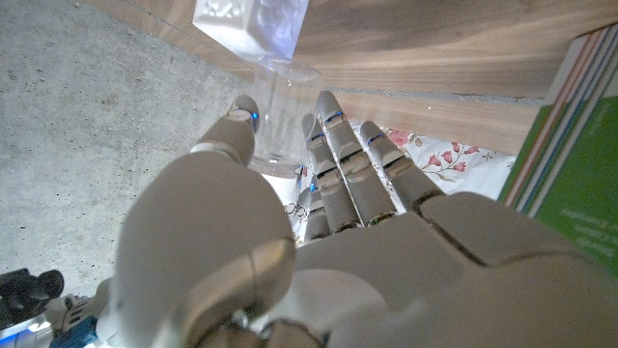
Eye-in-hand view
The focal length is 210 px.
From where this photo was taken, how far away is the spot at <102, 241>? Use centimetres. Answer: It's 63.7 cm away.
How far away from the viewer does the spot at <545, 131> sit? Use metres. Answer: It's 0.118 m away.
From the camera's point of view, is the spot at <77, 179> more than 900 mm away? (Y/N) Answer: N.
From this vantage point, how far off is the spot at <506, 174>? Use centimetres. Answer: Close to 39.9 cm.
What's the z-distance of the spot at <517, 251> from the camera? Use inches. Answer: Its depth is about 2.2 in.
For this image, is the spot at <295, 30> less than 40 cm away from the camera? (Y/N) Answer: Y.
